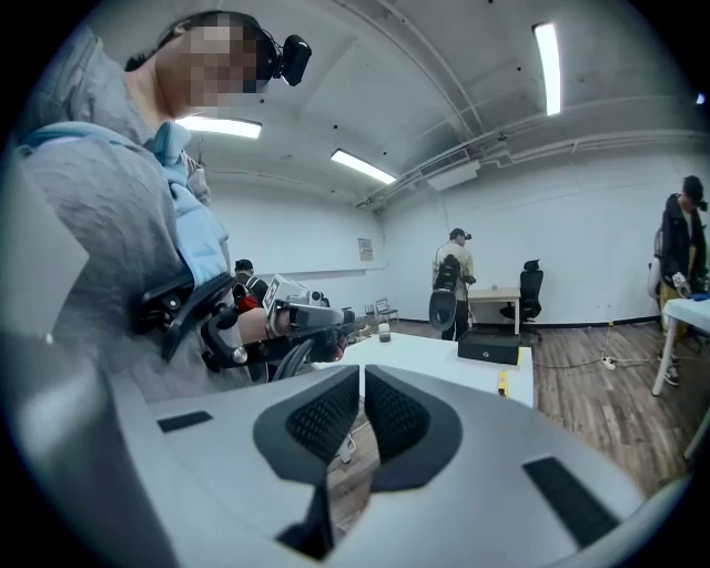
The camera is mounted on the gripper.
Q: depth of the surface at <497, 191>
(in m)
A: Around 2.31 m.
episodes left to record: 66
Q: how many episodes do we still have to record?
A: There are 66 episodes left to record.
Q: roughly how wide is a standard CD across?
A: About 12 cm
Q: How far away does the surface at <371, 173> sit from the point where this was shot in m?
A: Around 2.32 m.
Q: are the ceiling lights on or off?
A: They're on
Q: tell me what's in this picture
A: A fisheye view past a gripper's dark jaws shows a white-walled room with several people, some wearing head-mounted gear, near tables on a wood-look floor.
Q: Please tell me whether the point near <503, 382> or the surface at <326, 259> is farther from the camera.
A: The surface at <326, 259>.
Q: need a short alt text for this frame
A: Wide-angle gripper view of people working around tables in a white room.
